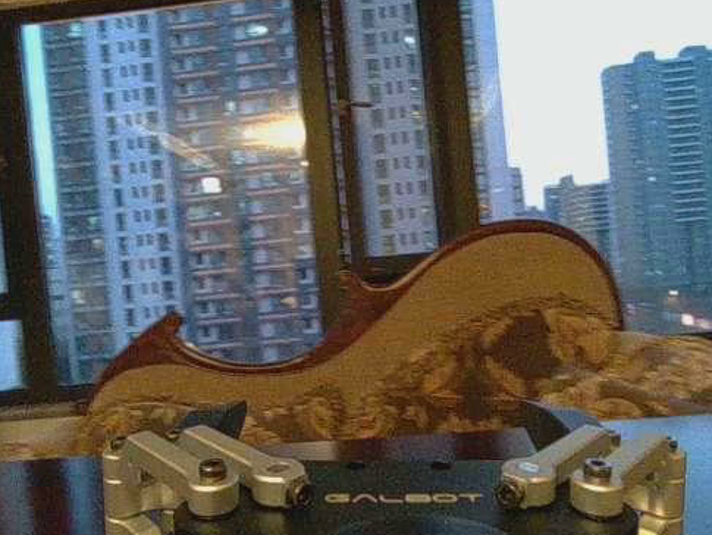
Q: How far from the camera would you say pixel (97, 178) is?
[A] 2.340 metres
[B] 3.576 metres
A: [A]
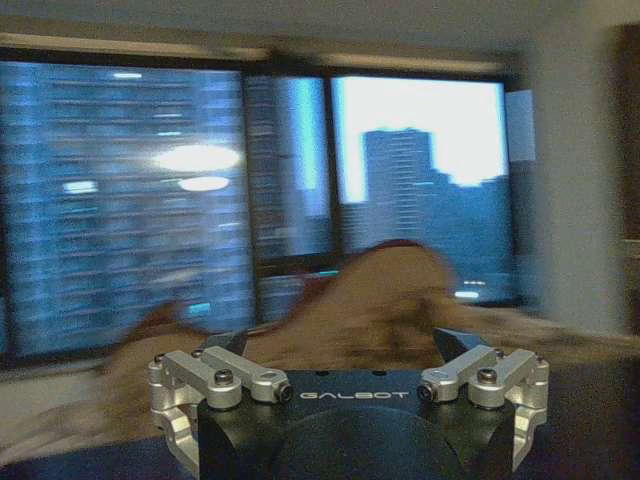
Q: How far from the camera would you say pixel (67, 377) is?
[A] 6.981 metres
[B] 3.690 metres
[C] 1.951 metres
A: [C]
